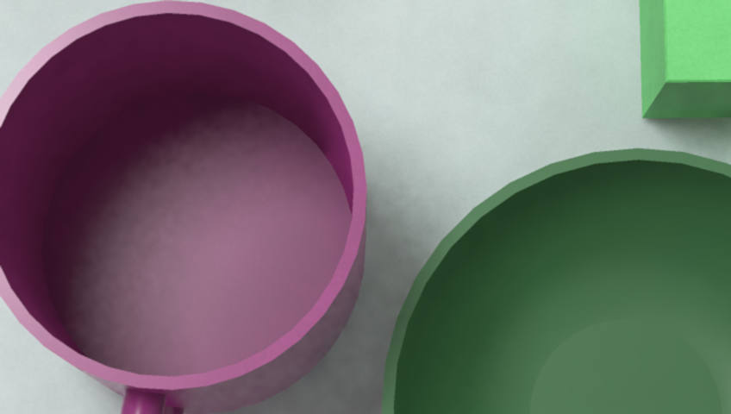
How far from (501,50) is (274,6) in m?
0.064

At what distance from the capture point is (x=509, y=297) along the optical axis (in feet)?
2.014

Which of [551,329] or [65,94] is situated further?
[551,329]

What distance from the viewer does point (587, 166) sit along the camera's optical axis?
1.924 feet

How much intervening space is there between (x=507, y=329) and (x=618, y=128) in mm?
65

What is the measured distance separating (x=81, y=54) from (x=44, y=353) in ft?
0.353

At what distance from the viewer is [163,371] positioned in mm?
618

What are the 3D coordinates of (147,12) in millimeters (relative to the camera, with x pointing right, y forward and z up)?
(-51, 535, 45)

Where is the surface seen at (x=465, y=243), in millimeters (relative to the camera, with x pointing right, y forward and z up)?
(26, 590, -9)

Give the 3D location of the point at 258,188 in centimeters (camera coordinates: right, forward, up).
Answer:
(-2.9, 62.5, 0.5)

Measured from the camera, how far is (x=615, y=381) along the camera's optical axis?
24.31 inches

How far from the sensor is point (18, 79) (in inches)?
20.96

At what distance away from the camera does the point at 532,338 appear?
0.619m

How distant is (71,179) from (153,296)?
39mm

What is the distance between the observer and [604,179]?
1.957 ft

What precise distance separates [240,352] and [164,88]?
7.4 cm

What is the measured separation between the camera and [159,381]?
52.2 cm

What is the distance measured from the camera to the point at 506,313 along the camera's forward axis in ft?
2.018

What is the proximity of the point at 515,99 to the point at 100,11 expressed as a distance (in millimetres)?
117
